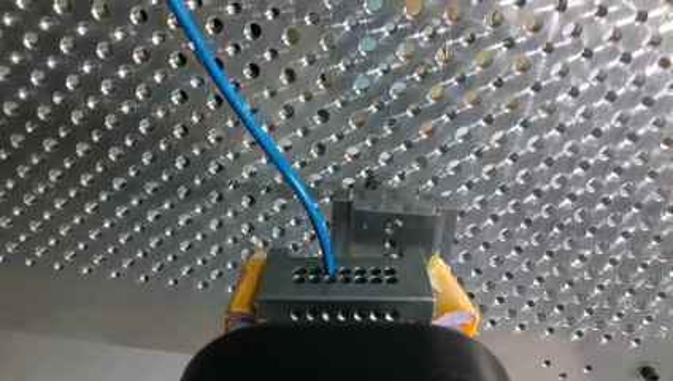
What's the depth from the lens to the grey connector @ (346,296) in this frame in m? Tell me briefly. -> That's 0.110 m.
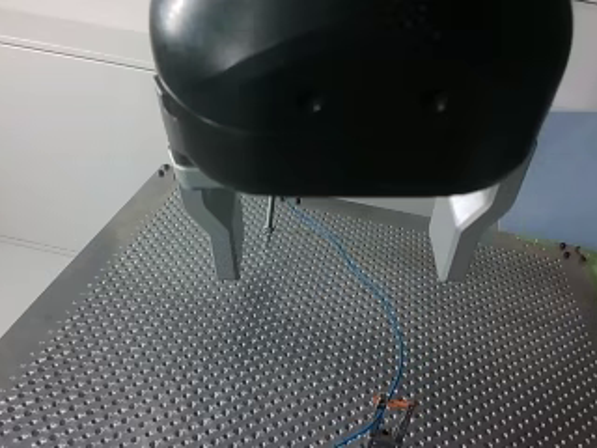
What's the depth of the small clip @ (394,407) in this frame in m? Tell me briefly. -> That's 0.669 m.
